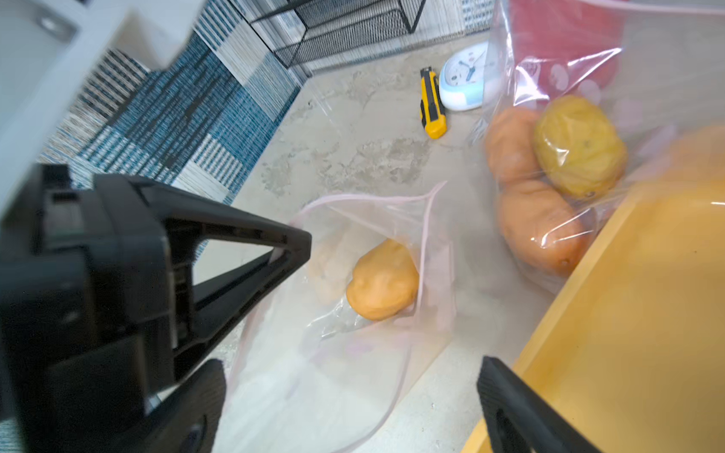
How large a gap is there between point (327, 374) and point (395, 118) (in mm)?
387

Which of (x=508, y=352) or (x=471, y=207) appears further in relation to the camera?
(x=471, y=207)

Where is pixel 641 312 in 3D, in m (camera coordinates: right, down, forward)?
(0.220, 0.063, 0.237)

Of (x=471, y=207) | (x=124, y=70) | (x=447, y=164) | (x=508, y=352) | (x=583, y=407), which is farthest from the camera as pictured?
(x=124, y=70)

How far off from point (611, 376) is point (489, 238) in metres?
0.142

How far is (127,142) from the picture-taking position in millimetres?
515

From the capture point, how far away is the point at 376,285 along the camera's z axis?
0.948 ft

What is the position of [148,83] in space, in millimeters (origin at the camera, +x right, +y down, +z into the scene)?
(-411, -256, 526)

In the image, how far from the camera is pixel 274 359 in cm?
38.1

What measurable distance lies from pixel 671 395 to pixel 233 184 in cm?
74.3

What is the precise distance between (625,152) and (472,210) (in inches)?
5.66

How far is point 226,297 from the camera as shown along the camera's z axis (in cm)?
12.8

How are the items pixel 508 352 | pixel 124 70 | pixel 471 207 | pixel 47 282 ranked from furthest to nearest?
pixel 124 70, pixel 471 207, pixel 508 352, pixel 47 282

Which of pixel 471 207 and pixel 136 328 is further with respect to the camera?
pixel 471 207

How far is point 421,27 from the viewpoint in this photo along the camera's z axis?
0.560 metres

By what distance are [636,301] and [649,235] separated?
0.176 ft

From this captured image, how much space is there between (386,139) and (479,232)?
231mm

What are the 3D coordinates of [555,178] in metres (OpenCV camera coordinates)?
(0.168, -0.040, 0.256)

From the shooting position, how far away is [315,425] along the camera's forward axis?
31.7 cm

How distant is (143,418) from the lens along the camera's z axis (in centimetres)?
6.9

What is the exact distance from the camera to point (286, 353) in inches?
14.85

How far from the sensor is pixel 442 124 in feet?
1.384

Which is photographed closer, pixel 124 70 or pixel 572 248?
pixel 572 248
